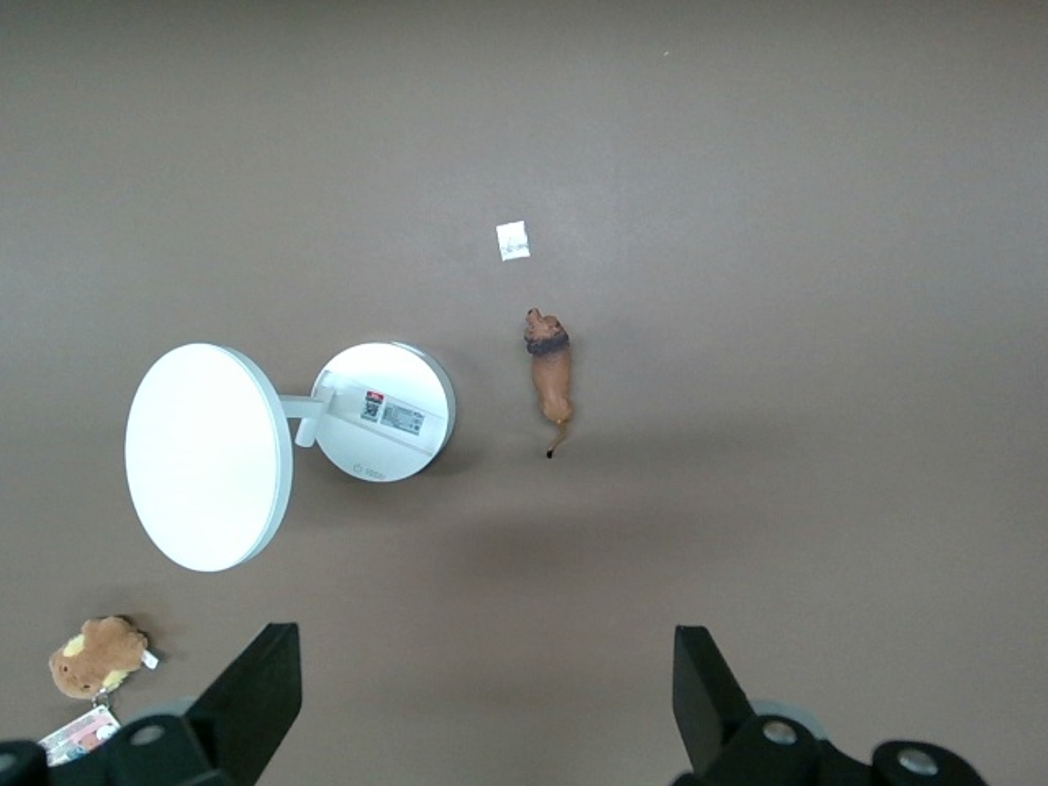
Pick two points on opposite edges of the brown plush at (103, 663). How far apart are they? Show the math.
Physical size ≈ 5.8 cm
Opposite edges: (77, 635), (121, 682)
Size in the image = sqrt((121 - 77)^2 + (682 - 635)^2) = 64 px
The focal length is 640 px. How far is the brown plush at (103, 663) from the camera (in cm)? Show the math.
Depth = focal length * physical size / size in the image = 640 * 5.8 / 64 = 58.0 cm
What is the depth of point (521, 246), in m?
0.537
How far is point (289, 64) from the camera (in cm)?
52.7
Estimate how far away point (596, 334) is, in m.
0.544
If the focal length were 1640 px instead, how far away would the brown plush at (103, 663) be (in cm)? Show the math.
Depth = focal length * physical size / size in the image = 1640 * 5.8 / 64 = 148.6 cm
